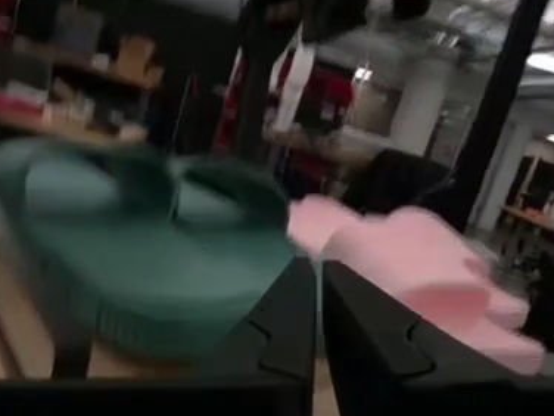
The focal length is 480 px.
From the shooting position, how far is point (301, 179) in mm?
3354

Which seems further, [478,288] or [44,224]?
[478,288]

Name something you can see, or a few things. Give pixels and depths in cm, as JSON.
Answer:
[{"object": "slides", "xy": [140, 242], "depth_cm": 25.8}]

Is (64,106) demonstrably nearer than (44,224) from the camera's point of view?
No

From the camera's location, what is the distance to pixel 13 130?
230.3cm

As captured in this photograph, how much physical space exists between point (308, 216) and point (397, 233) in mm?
123

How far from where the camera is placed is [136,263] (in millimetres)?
229

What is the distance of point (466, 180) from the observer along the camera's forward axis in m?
0.782

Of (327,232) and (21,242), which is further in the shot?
(327,232)

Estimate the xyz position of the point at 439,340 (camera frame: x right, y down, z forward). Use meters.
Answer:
(0.023, 0.019, 0.068)

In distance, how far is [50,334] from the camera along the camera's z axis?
146 mm

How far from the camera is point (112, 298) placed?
196 mm

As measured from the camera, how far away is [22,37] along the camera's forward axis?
4.769m

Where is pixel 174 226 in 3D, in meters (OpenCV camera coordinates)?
(-0.065, 0.012, 0.303)

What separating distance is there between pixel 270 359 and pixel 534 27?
0.828 m

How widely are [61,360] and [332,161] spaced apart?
2709 millimetres

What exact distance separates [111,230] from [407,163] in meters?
2.365

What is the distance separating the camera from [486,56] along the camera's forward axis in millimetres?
4696
